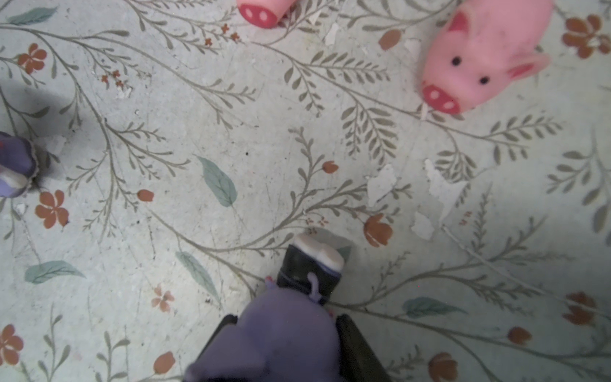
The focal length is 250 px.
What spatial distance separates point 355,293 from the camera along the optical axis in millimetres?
106

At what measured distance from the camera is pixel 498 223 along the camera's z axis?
0.11 m

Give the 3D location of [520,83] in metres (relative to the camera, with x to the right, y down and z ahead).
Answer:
(0.090, -0.043, 0.110)

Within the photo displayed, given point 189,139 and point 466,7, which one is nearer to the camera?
point 466,7

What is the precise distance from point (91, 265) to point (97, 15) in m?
0.12

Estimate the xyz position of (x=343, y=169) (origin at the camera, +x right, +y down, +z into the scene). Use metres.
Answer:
(0.016, -0.009, 0.109)

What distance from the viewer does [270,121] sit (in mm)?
111

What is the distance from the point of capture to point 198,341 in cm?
10.6

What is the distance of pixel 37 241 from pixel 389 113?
176 mm

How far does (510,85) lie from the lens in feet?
0.36

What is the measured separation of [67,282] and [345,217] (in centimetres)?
13.3

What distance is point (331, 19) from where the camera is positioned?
0.11 m

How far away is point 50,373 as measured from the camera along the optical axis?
10.6cm

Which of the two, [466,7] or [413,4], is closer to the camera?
[466,7]

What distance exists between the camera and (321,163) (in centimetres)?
11.0

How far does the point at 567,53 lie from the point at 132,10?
19.9cm

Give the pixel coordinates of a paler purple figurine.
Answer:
(291, 346)
